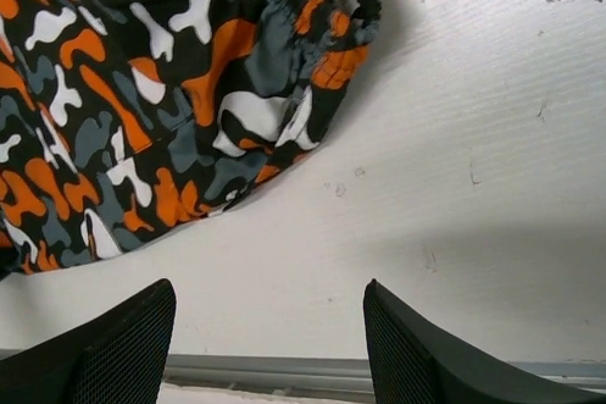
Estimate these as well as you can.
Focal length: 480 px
The fabric @ (105, 87) sits 19.9 centimetres from the gripper's fingertips.
